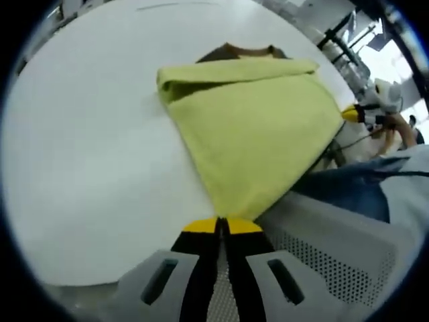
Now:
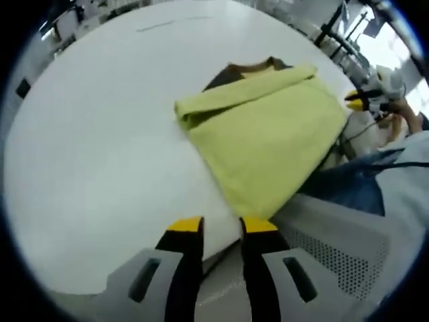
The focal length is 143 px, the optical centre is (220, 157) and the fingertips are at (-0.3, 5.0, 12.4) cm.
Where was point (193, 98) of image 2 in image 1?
[179, 67]
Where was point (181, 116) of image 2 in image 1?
[162, 83]
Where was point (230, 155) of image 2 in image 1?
[215, 135]
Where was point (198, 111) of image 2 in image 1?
[182, 81]
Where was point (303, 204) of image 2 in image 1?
[297, 204]
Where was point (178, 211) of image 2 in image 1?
[155, 198]
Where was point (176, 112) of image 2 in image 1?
[158, 82]
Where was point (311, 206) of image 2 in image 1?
[307, 207]
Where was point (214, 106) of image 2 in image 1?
[202, 79]
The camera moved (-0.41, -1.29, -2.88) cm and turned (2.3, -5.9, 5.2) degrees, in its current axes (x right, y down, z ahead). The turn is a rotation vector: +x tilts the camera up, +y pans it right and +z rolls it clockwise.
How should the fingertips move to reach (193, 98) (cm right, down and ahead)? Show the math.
Same point in image 1: (179, 67)
Lens distortion: too large to triangulate
Depth ~ 16.4 cm
Right of the camera ~ -3.3 cm
Down from the camera ~ -7.3 cm
Offset = (right, down, depth) - fingertips = (-3.3, -7.3, 16.4) - (-0.3, 5.0, 12.4) = (-3.0, -12.3, 4.0) cm
Between the fingers? no
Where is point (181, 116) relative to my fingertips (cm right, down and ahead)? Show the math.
Same point in image 1: (162, 83)
Lens distortion: too large to triangulate
Depth ~ 15.1 cm
Right of the camera ~ -4.4 cm
Down from the camera ~ -4.6 cm
Offset = (right, down, depth) - fingertips = (-4.4, -4.6, 15.1) - (-0.3, 5.0, 12.4) = (-4.1, -9.6, 2.7) cm
Between the fingers? no
